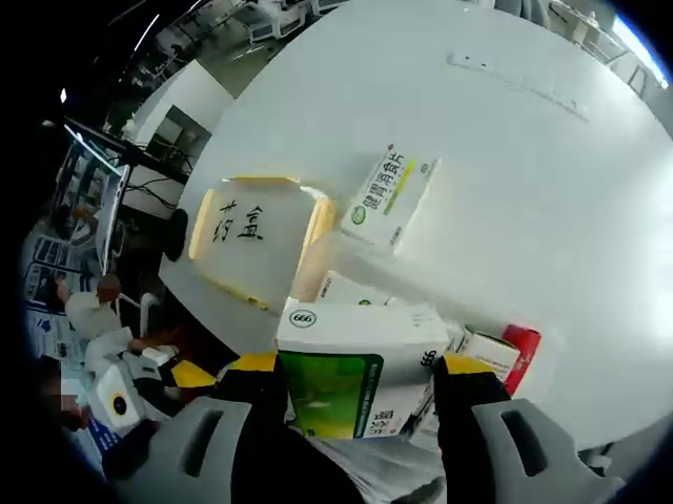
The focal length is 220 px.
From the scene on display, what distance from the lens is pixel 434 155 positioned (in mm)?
238

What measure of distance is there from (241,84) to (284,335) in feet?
9.550

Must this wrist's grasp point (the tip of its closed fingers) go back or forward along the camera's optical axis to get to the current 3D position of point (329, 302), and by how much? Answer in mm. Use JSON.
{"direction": "forward", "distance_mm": 78}

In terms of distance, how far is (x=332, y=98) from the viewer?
0.292 m

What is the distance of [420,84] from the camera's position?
0.261 m

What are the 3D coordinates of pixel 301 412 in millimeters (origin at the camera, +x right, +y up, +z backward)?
(-35, -93, -106)

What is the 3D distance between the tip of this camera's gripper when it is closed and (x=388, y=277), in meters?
0.105

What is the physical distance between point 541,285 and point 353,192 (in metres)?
0.243

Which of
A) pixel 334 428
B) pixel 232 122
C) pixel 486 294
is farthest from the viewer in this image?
pixel 232 122

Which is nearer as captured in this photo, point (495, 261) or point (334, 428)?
point (334, 428)

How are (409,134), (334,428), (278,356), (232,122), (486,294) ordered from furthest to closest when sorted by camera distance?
(232,122), (409,134), (486,294), (334,428), (278,356)

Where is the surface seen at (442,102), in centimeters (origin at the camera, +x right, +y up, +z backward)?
(11.8, 22.1, -24.8)

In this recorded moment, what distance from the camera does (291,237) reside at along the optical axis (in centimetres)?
24.8

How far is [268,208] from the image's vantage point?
25.9 centimetres

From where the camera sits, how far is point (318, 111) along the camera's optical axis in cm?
29.2

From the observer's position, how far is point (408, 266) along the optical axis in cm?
22.5

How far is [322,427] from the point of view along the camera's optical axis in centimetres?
11.5

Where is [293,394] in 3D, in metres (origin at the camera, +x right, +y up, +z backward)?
(-0.035, -0.073, -0.098)

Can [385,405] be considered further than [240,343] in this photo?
No

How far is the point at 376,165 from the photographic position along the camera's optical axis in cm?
22.3

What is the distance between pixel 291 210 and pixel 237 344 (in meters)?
0.200

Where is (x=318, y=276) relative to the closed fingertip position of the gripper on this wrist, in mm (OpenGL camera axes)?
(-54, 35, -96)

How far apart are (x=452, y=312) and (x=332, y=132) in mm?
274

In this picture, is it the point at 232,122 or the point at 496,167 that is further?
the point at 232,122

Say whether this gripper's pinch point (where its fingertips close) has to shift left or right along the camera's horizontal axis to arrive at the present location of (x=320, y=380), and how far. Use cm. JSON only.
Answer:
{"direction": "left", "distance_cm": 3.1}

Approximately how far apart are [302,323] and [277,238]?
0.176m

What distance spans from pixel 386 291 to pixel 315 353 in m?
0.143
